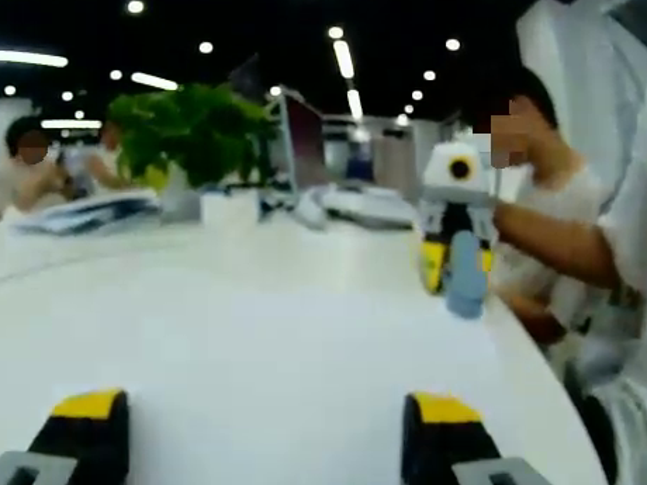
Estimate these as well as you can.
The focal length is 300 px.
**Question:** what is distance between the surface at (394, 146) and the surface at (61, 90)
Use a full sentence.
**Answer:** The Euclidean distance from the surface at (394, 146) to the surface at (61, 90) measures 6544 millimeters.

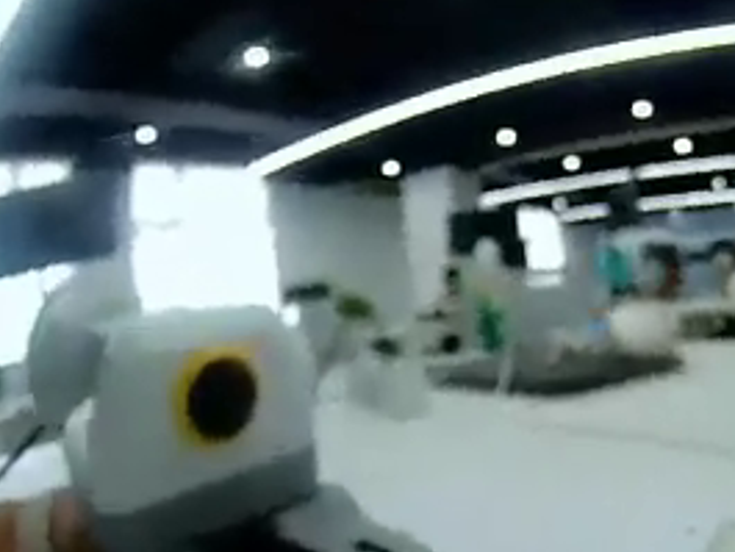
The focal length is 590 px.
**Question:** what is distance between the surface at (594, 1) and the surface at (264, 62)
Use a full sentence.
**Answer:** The Euclidean distance from the surface at (594, 1) to the surface at (264, 62) measures 2343 millimeters.

